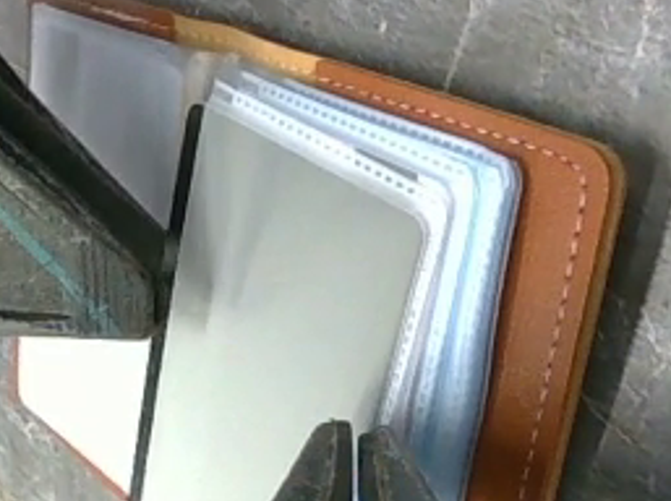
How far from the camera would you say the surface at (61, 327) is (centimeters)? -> 17.6
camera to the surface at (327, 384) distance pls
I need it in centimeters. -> 15.7
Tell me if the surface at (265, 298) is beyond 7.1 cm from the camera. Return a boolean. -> True
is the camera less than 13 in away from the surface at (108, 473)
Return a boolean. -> True
